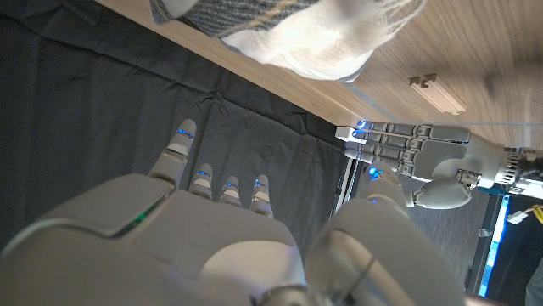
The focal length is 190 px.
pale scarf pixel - (296, 34)
